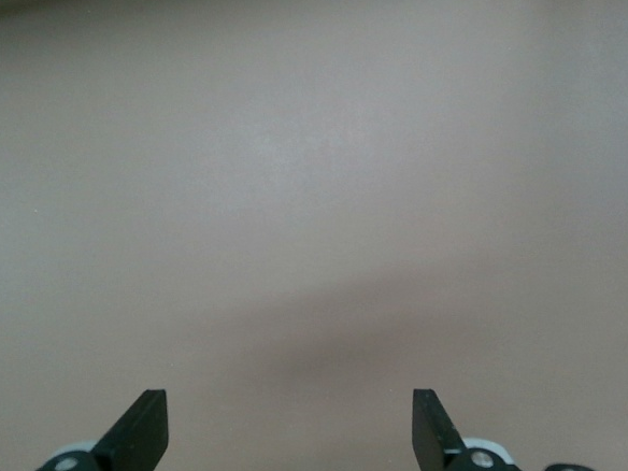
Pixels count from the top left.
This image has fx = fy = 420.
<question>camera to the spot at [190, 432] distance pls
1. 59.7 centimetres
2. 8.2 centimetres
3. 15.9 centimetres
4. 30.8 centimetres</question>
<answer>1</answer>
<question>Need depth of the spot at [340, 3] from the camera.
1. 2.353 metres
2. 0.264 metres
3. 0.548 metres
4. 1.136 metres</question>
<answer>3</answer>
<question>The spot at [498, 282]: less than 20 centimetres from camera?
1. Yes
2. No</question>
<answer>2</answer>
